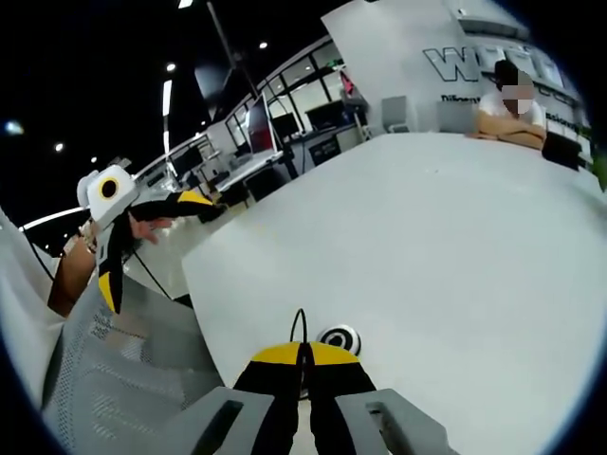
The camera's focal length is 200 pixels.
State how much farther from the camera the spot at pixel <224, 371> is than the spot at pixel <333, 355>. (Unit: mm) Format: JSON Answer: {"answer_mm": 108}
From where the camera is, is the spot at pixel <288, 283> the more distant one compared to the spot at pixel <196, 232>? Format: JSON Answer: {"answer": false}
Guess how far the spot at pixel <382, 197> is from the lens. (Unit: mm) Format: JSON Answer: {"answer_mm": 393}
